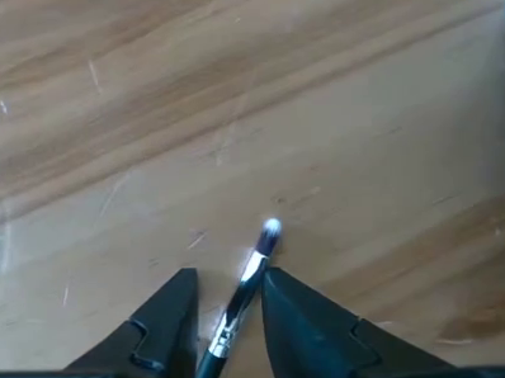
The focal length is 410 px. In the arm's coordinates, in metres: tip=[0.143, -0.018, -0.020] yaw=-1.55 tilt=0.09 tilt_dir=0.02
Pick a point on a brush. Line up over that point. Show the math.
Brush: at (242, 288)
Spot straight below the gripper: (235, 279)
Offset right in the image ~ 0.002 m
Offset up in the image ~ -0.002 m
Image right, in the arm's axes = (cos(yaw), sin(yaw)) = (cos(-1.55), sin(-1.55)) = (0.021, -1.000)
Image up, in the arm's axes = (-sin(yaw), cos(yaw)) = (1.000, 0.021)
Move = offset right * image right + offset up * image up = 0.002 * (0.021, -1.000) + (-0.002) * (1.000, 0.021) = (-0.002, -0.002) m
Goal = tip + move = (0.143, -0.018) + (-0.002, -0.002) = (0.141, -0.020) m
Distance to move = sqrt((-0.002)**2 + (-0.002)**2) = 0.003 m
Lined up before moving (within 0.02 m)? 0.003 < 0.02, so yes
